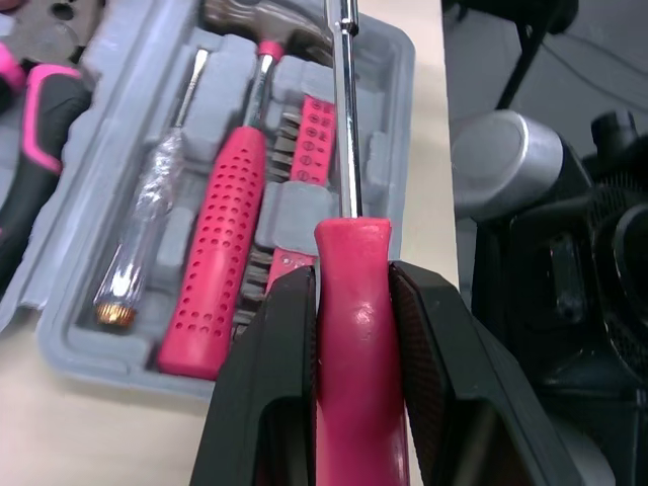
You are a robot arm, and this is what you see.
The range from the camera to the point at (401, 390) is 8.4 centimeters.
The point at (340, 434) and the point at (544, 322) sit about 23.0 centimeters from each other.
Of the point at (209, 201) and the point at (481, 339), nearest the camera position is the point at (481, 339).
Of the point at (544, 322) and the point at (387, 157), the lower depth value goes to the point at (387, 157).
The segment joining the point at (498, 360) and the point at (401, 390) has a length of 2.7 centimeters.
The point at (481, 339) lies at a distance from the point at (209, 201) of about 11.9 centimeters.
